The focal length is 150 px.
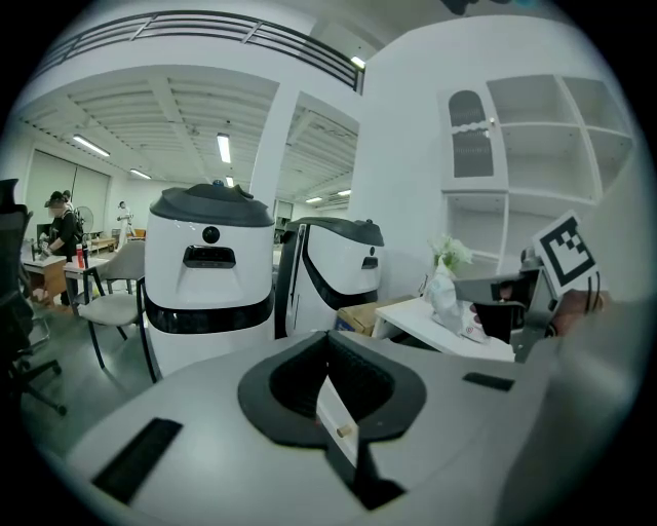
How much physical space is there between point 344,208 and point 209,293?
3.611 metres

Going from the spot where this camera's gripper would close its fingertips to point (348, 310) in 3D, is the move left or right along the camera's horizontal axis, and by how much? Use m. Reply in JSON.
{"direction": "right", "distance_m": 0.078}

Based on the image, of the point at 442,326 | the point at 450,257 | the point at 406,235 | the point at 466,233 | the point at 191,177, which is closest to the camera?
the point at 442,326

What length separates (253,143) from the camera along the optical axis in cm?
222.5

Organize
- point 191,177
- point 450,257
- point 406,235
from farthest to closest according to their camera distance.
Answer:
point 191,177 → point 406,235 → point 450,257

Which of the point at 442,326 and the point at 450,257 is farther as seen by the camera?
the point at 450,257

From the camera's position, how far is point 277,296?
108.0 centimetres

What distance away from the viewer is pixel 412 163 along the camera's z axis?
0.936m

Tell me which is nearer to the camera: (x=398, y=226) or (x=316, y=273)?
(x=316, y=273)

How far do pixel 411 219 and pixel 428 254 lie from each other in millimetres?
274

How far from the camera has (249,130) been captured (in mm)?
1872

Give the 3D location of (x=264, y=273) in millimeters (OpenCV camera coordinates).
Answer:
(-243, 52, 575)

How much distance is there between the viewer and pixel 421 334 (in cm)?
33.8

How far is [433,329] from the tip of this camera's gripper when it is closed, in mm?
410

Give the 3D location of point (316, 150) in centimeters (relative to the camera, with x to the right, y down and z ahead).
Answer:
(-18.9, -203.6, 251.1)

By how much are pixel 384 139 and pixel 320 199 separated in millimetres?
3047

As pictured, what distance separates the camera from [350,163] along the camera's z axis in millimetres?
2871

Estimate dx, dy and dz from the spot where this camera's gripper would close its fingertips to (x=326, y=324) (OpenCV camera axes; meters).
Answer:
(-0.008, 0.283, 0.669)

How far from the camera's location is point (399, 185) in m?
1.041

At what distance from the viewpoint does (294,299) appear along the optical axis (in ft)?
3.019

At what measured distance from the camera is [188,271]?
39.6 cm

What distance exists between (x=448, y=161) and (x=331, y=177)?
139.68 inches

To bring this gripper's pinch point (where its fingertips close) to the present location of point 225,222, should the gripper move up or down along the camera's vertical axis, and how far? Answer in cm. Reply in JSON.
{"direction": "up", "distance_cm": 17.4}

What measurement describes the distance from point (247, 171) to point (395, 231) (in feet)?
13.026

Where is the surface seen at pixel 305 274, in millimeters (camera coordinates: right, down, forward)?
(-122, 82, 865)

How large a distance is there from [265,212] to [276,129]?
1024 mm

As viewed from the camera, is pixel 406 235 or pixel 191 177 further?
pixel 191 177
